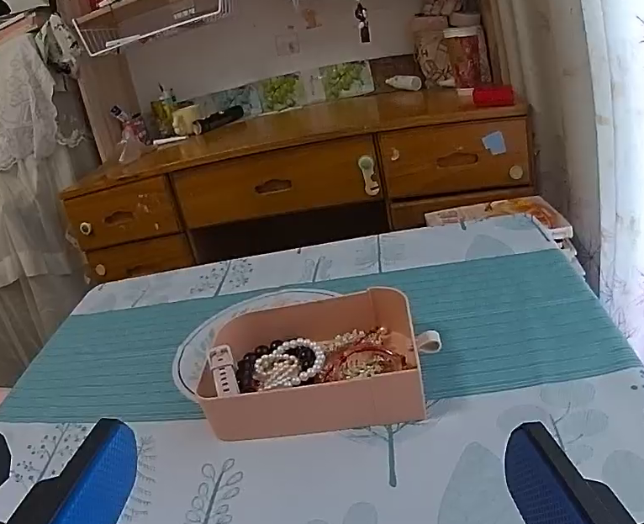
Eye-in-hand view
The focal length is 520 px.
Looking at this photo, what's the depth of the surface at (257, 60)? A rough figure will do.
6 feet
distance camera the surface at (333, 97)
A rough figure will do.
6 feet
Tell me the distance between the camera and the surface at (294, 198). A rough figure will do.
5 feet
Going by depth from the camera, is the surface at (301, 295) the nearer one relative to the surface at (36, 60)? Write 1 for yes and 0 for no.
1
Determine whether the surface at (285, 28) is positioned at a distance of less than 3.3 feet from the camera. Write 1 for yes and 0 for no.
0
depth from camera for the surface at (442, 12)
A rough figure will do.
5 feet
